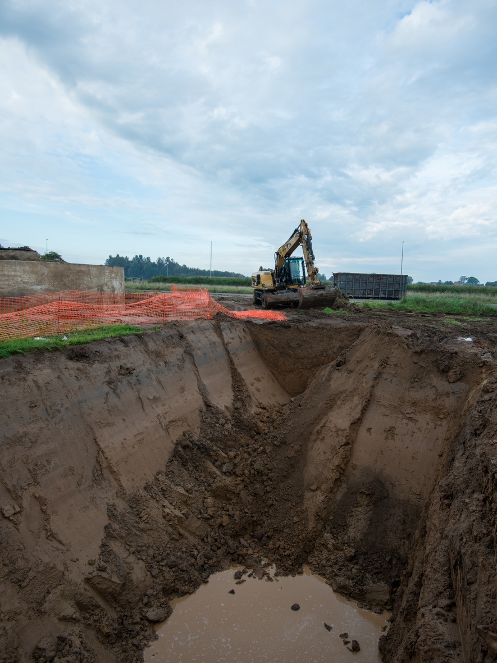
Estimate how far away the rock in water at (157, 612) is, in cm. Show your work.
Opposite edges: (144, 615), (172, 611)
Physical size ≈ 35.5 cm
Size in the image = sqrt((172 - 144)^2 + (615 - 611)^2) = 28 px
Focal length ≈ 430 px
Depth = focal length * physical size / size in the image = 430 * 35.5 / 28 = 545.2 cm
